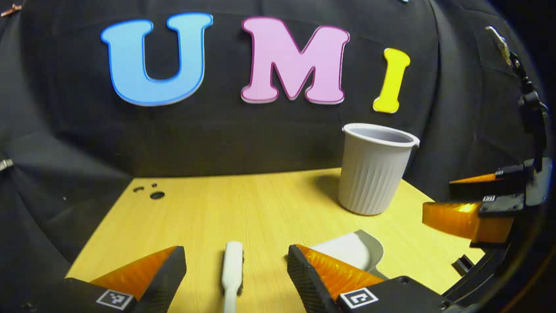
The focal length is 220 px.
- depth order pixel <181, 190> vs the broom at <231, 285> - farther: Pixel <181, 190>
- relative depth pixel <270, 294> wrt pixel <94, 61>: -57 mm
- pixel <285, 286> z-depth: 355 mm
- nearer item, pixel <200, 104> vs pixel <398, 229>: Pixel <398, 229>
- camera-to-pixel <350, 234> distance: 506 mm
